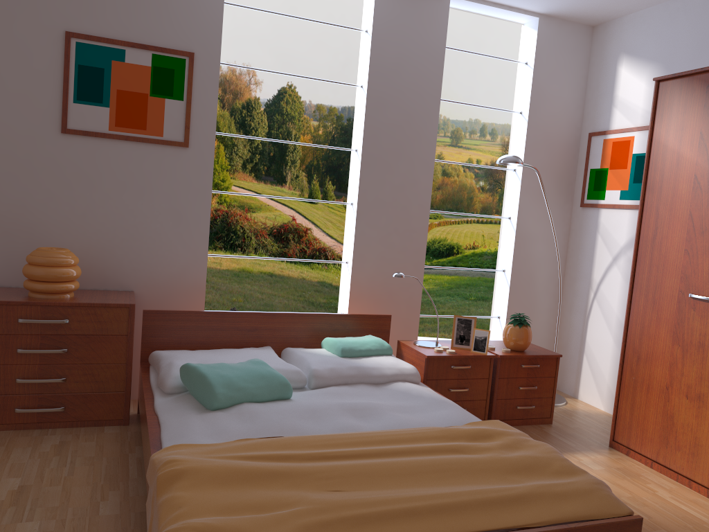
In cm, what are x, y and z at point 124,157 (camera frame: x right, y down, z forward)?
(-124, -59, 332)

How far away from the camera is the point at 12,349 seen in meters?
2.87

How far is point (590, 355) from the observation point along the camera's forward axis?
418cm

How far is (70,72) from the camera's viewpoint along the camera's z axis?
10.4 feet

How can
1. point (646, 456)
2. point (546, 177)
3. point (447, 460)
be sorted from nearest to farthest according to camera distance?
point (447, 460) → point (646, 456) → point (546, 177)

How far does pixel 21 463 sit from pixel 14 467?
4cm

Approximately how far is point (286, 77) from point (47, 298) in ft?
11.1

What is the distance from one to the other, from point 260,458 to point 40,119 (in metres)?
2.22

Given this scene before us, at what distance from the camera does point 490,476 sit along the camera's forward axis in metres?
2.06

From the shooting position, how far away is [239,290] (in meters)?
5.74

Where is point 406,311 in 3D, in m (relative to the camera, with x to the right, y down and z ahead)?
(0.34, 0.30, 4.03)

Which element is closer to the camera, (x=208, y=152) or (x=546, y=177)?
(x=208, y=152)

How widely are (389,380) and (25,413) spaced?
175cm

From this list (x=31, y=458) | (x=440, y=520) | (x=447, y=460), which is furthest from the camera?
(x=31, y=458)

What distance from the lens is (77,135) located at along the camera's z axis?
3.23 metres

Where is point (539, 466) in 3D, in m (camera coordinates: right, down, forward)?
(0.65, 0.70, 2.15)

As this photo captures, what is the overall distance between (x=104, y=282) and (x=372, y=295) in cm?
160

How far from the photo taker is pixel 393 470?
2.01 metres

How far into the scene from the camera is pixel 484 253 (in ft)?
20.1

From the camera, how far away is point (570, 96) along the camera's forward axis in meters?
4.30

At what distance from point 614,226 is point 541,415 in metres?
1.35

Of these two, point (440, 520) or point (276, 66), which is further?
point (276, 66)

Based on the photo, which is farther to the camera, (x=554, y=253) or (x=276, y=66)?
(x=276, y=66)
